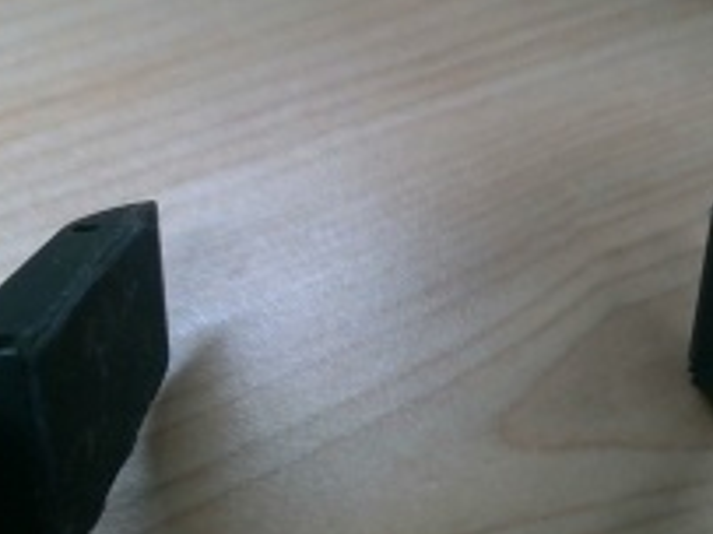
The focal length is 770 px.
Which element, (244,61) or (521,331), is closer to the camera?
(521,331)

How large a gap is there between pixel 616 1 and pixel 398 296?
0.232ft

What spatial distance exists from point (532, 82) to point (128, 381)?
83mm

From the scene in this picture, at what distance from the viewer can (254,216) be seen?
119mm

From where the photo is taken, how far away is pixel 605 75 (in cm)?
12.8

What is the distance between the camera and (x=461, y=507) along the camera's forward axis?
9.9 centimetres

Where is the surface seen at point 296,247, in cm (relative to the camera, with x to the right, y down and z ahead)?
(-0.9, -0.3, 11.6)

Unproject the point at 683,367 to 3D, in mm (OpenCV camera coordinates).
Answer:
(45, 14, 105)

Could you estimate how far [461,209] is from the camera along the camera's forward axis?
0.12 meters

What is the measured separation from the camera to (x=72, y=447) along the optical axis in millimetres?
71

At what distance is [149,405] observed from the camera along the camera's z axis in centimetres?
10.1

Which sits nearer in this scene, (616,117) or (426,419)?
(426,419)

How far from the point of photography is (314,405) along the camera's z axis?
0.346ft

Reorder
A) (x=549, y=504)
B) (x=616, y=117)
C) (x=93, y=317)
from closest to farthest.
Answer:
(x=93, y=317)
(x=549, y=504)
(x=616, y=117)

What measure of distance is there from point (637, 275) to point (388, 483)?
0.153ft

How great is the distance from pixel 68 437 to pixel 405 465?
0.151 ft

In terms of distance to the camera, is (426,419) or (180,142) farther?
(180,142)

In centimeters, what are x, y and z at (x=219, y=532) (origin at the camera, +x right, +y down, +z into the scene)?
(-1.7, 3.3, 9.9)

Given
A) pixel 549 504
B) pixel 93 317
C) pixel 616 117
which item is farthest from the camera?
pixel 616 117

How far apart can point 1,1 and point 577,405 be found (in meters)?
0.12

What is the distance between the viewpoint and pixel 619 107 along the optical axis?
12.5 centimetres

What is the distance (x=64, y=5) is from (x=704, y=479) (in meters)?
0.13

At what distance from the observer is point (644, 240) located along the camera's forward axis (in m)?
0.11
